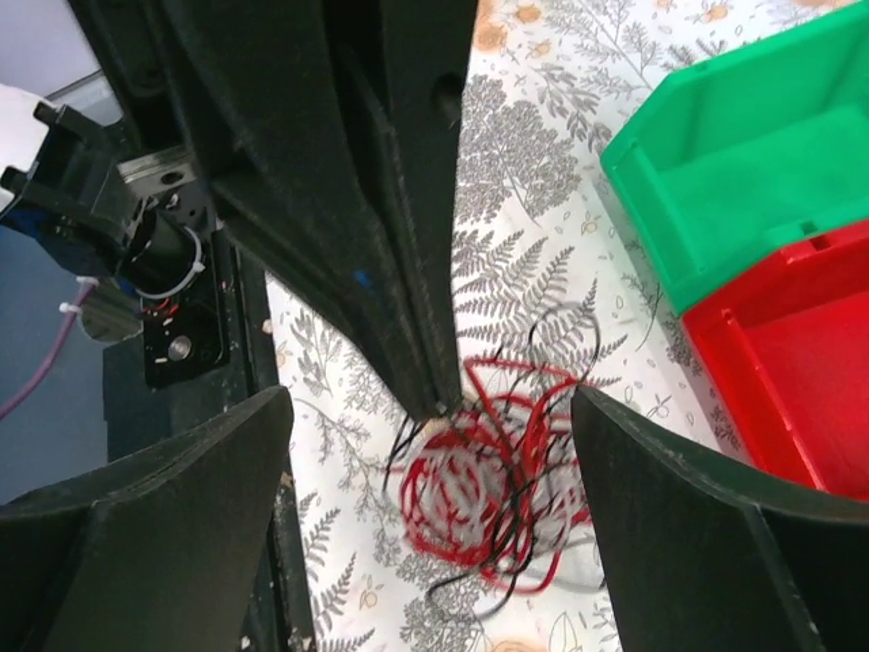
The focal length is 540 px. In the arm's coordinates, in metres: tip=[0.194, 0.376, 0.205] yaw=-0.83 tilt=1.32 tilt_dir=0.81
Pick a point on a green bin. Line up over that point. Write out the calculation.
Green bin: at (740, 162)
Where the gripper would land: (430, 400)
Gap right in the image ≈ 0.164 m
Gap up in the image ≈ 0.203 m
Image right, in the arm's axes = (cos(yaw), sin(yaw)) = (cos(-0.83), sin(-0.83)) = (0.675, -0.738)
Image up, in the arm's axes = (-sin(yaw), cos(yaw)) = (0.738, 0.675)
Move = gap right * image right + gap up * image up = 0.164 * (0.675, -0.738) + 0.203 * (0.738, 0.675) = (0.261, 0.016) m
New position = tip + move = (0.194, 0.376) + (0.261, 0.016) = (0.455, 0.392) m
Length of the move = sqrt(0.261^2 + 0.016^2) = 0.261 m
Lined up already (within 0.02 m)? 0.261 >= 0.02, so no
